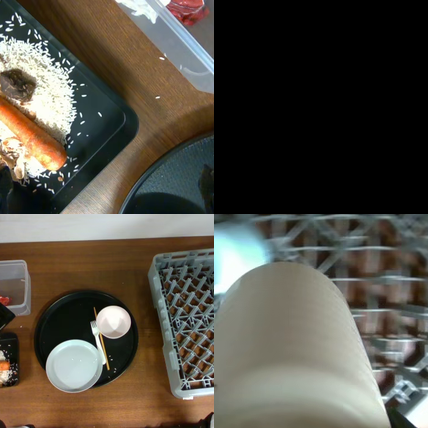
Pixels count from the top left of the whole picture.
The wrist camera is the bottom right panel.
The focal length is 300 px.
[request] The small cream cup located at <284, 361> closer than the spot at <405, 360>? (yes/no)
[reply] Yes
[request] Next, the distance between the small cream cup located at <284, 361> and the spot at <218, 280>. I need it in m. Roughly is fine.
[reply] 0.20 meters
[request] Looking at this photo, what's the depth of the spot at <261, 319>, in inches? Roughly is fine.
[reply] Maybe 3 inches.
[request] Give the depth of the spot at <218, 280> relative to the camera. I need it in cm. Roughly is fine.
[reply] 25 centimeters, roughly.
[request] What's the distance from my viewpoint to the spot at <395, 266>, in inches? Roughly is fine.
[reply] Roughly 15 inches.
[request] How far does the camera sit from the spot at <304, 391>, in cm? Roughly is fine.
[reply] I'd say 7 centimeters.
